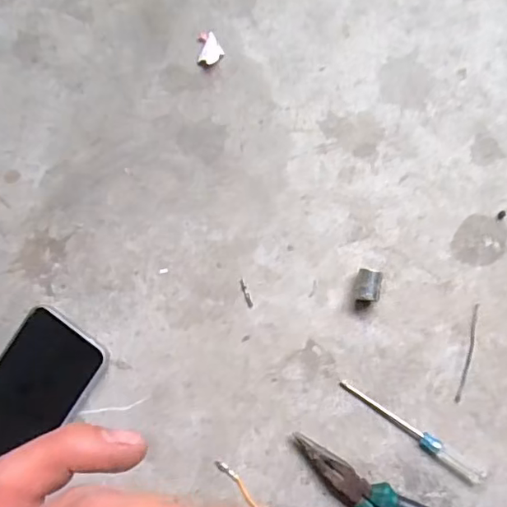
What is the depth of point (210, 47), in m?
0.458
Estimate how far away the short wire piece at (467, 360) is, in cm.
41.7
